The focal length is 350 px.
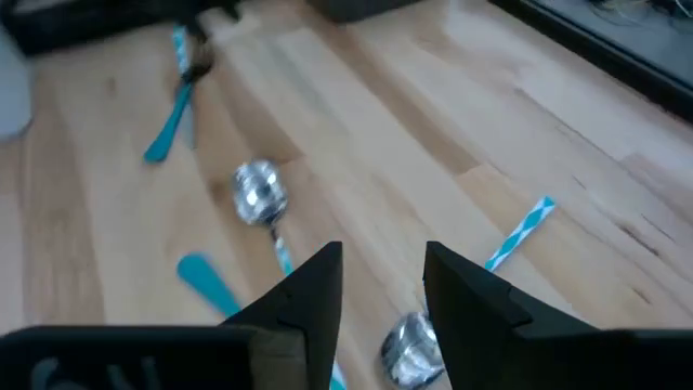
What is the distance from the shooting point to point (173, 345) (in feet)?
0.113

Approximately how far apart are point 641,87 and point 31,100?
1.966ft

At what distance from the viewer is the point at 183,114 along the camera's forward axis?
336 mm

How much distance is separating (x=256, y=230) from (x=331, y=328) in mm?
188

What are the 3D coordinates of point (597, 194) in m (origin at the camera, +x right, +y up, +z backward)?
(0.190, 0.001, -0.271)

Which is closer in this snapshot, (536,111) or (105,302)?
(105,302)

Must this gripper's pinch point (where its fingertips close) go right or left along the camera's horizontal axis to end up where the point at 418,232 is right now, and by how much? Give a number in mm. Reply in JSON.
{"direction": "right", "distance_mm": 37}

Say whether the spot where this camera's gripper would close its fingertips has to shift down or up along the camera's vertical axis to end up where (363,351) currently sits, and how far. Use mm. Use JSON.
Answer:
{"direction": "down", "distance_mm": 75}

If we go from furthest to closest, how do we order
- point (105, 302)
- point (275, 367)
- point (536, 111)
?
point (536, 111) > point (105, 302) > point (275, 367)

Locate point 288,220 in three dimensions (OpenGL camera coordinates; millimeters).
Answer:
(-48, -19, -264)

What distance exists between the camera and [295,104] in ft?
1.117

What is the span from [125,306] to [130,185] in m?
0.105

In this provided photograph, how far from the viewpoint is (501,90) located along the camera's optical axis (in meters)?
0.346

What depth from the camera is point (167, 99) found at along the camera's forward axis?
0.350 meters

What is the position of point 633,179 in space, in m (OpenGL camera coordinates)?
(0.225, 0.013, -0.278)

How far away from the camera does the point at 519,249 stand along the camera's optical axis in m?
0.246

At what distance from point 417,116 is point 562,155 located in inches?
5.02

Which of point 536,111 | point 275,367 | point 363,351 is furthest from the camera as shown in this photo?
point 536,111

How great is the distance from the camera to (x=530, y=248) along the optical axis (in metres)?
0.245

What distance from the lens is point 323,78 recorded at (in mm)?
363

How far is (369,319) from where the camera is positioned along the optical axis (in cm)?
22.0

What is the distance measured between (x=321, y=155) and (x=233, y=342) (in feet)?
0.891

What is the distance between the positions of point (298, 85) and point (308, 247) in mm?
186

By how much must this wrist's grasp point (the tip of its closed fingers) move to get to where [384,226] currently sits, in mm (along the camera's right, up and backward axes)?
(13, -5, -150)

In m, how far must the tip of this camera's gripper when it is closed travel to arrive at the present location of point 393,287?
0.131

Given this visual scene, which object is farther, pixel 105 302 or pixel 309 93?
pixel 309 93

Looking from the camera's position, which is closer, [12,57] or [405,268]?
[405,268]
